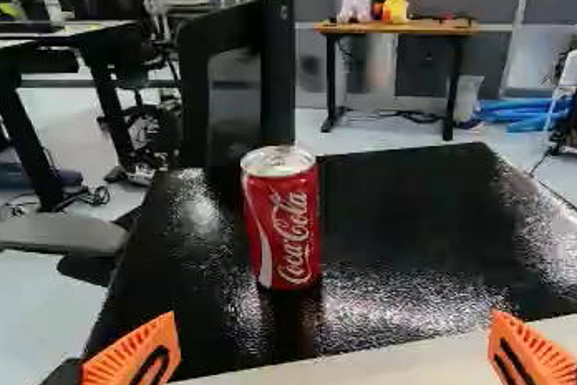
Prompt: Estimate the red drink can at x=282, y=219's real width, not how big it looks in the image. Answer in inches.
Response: 2.2 inches

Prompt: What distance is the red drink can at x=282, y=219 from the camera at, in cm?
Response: 28.6 centimetres

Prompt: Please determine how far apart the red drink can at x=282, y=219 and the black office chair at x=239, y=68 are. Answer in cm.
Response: 48.6 centimetres

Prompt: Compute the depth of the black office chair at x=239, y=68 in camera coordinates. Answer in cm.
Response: 67.1 centimetres

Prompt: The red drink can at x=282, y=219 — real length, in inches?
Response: 4.4 inches

